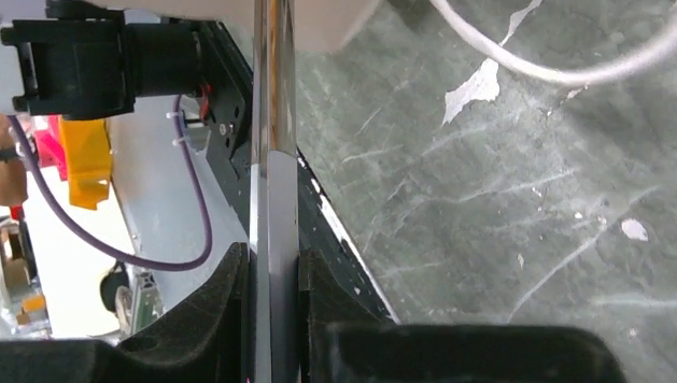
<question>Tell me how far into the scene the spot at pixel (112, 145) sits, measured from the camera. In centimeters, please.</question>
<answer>Around 83.9 centimeters.</answer>
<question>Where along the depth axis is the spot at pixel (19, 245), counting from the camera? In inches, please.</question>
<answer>Estimated at 108.3 inches.</answer>
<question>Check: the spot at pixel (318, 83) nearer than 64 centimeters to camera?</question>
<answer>Yes</answer>
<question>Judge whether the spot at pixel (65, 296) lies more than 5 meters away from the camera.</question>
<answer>No</answer>
